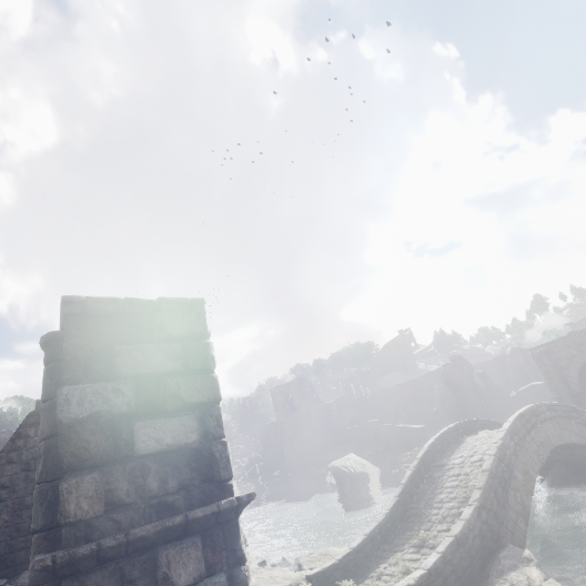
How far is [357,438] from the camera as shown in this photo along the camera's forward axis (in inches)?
1840

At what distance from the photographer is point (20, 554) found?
12.3 meters

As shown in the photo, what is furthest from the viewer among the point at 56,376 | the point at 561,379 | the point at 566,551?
the point at 561,379

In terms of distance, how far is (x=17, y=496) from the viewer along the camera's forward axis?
12.9 meters

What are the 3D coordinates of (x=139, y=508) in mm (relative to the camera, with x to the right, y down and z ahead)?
(-2310, 3247, 5279)

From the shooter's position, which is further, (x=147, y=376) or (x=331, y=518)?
(x=331, y=518)

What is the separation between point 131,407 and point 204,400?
1.25 metres

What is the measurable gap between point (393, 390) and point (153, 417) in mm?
51597

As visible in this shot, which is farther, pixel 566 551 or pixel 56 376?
pixel 566 551

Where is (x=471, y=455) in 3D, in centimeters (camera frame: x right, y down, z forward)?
(725, 671, 1484)

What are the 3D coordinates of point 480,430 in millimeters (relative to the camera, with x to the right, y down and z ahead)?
(9476, 7048, 18478)

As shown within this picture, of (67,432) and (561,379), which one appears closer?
(67,432)

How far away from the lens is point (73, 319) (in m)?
6.02

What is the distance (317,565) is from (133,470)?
1143 cm

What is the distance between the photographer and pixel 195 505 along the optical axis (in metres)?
5.68

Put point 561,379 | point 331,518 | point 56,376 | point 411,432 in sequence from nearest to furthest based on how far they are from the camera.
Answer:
1. point 56,376
2. point 561,379
3. point 331,518
4. point 411,432

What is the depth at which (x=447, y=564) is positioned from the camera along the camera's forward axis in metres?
9.80

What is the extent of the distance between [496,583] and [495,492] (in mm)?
3210

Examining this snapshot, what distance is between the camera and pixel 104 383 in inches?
226

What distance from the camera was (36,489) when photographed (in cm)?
539

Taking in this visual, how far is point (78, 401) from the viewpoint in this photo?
5.41 m

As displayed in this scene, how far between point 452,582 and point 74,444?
402 inches

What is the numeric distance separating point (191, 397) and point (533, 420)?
576 inches
